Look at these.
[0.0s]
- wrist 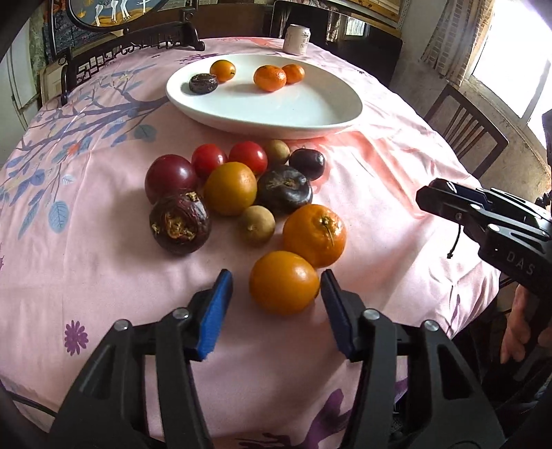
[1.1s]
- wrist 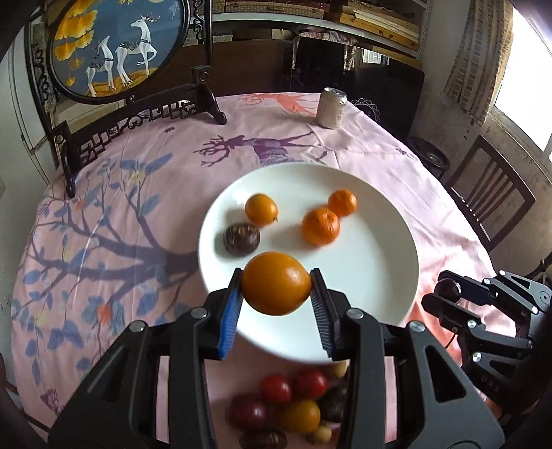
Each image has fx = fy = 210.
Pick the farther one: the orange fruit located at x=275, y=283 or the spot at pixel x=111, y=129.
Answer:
The spot at pixel x=111, y=129
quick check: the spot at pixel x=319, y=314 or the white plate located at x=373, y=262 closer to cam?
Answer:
The spot at pixel x=319, y=314
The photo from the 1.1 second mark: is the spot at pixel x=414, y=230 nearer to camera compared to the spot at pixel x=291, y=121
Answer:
Yes
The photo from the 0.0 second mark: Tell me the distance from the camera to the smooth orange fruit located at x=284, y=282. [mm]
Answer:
100 mm
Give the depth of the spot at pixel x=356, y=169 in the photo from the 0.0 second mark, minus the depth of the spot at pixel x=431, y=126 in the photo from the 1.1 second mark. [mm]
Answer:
-930 mm
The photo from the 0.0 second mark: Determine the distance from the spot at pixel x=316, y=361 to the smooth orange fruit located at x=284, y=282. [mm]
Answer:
55 mm
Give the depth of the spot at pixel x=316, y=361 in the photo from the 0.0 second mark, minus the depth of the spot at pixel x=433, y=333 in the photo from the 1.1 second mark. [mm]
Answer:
-80 mm
